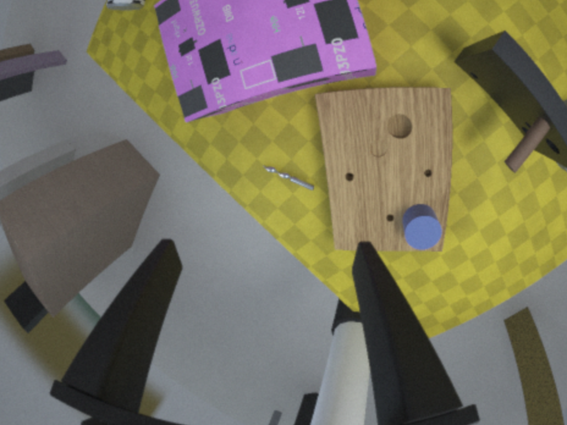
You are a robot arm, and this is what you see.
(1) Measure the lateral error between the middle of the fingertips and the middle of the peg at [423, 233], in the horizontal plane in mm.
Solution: Approximately 133 mm.
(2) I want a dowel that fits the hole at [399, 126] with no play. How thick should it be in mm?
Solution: Approximately 27 mm.
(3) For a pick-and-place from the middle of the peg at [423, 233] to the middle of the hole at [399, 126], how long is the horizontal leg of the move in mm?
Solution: Approximately 115 mm.
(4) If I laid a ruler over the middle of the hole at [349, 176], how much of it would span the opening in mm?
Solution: Approximately 11 mm.
